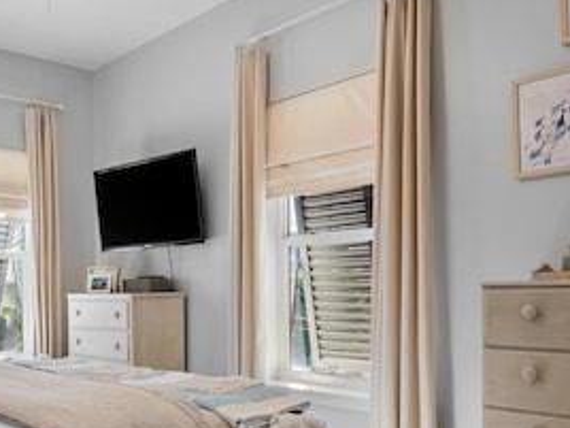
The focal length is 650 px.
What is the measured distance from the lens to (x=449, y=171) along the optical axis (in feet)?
9.60

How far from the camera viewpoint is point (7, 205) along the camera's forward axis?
432 centimetres

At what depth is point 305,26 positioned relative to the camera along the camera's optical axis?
3559 millimetres

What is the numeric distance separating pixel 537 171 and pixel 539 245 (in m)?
0.28

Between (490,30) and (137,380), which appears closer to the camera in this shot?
(137,380)

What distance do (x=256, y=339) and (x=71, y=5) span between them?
7.34 ft

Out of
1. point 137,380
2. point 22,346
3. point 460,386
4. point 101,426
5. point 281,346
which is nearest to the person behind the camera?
point 101,426

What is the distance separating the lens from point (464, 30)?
2.95 metres

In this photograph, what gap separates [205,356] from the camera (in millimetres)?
3934

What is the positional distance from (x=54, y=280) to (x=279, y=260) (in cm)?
181

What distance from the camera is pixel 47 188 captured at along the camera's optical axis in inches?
177

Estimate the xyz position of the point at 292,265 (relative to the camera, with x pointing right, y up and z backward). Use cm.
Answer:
(3, -29, -367)

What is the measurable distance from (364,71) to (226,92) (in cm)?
99

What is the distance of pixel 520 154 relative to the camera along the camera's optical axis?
8.90ft

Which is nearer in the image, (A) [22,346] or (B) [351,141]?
(B) [351,141]

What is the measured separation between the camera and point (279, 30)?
3646 mm

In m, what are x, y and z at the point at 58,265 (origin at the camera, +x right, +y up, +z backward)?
(-1.64, -0.36, -4.50)

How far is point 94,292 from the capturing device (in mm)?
4043

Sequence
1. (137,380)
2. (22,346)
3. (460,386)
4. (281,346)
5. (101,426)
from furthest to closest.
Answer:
1. (22,346)
2. (281,346)
3. (460,386)
4. (137,380)
5. (101,426)

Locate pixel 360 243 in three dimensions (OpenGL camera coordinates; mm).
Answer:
(359, -163, -3384)

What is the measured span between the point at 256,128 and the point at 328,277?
2.94 ft

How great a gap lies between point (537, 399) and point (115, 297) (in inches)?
96.9
